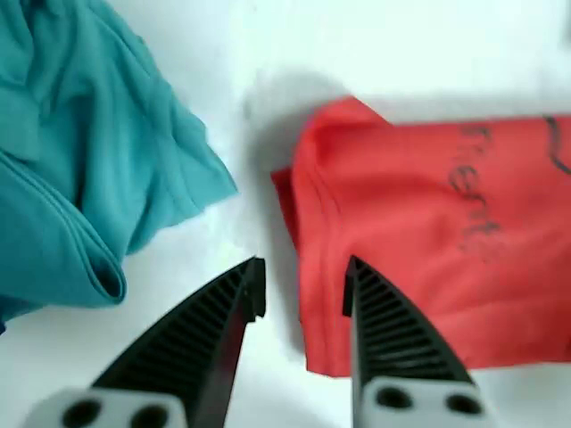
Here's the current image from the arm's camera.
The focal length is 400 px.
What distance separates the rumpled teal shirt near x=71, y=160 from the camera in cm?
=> 16.3 cm, roughly.
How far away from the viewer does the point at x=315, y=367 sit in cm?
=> Approximately 18.5 cm.
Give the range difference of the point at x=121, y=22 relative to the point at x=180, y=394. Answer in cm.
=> It's 6.9 cm deeper.
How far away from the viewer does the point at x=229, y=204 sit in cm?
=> Roughly 19.1 cm from the viewpoint.
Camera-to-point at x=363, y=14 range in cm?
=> The point at x=363, y=14 sits about 15.5 cm away.
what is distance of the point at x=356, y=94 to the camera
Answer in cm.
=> Around 16.9 cm.
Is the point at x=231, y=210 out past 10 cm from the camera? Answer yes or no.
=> Yes.
